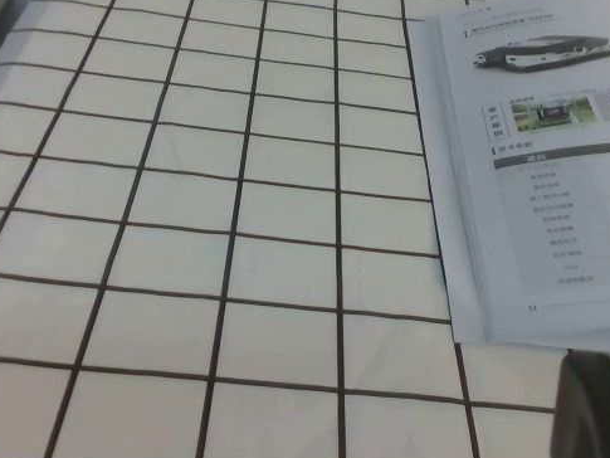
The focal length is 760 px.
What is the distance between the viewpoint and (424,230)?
1.237ft

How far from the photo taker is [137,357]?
304 millimetres

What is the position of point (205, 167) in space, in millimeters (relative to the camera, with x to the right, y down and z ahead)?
(-52, -32, 396)

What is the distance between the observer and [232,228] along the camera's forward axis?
364mm

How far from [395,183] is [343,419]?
0.491 feet

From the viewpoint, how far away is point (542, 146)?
1.306 feet

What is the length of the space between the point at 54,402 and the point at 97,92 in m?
0.210

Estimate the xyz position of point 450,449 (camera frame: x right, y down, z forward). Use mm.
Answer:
(55, 84, 290)

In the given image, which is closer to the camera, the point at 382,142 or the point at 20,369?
the point at 20,369

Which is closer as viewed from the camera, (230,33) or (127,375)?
(127,375)

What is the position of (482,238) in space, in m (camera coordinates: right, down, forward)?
(0.086, 0.005, 0.366)

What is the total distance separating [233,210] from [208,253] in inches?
1.28

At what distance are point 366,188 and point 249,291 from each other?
0.097m

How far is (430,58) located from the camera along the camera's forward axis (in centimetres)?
50.4

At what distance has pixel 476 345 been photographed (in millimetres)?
327

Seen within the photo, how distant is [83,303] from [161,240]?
1.92 inches

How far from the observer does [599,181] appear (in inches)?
14.55

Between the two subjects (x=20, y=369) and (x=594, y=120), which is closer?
(x=20, y=369)

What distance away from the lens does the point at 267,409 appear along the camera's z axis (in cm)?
29.3

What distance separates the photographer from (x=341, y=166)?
0.409 meters

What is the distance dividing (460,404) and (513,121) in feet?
0.600
